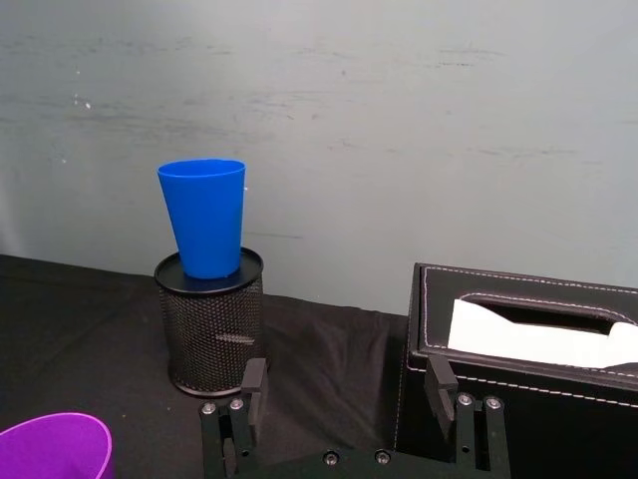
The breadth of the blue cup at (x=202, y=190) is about five centimetres.
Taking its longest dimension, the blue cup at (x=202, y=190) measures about ten centimetres.
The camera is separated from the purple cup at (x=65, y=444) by twenty centimetres.
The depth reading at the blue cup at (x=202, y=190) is twenty-six centimetres.
